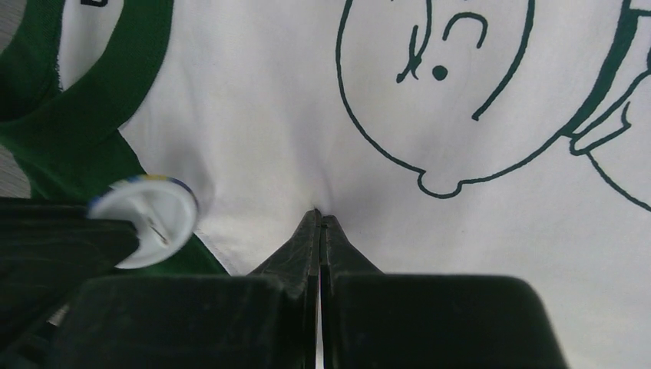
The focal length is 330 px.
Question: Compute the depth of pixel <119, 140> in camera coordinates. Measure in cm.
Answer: 15.2 cm, roughly.

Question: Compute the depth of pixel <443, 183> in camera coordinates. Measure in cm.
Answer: 13.1 cm, roughly.

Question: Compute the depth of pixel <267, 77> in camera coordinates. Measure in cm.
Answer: 12.9 cm, roughly.

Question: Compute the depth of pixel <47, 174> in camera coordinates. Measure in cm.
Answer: 15.9 cm, roughly.

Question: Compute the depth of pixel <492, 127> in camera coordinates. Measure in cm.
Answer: 12.0 cm, roughly.

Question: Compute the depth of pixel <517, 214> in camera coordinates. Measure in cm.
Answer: 12.8 cm, roughly.

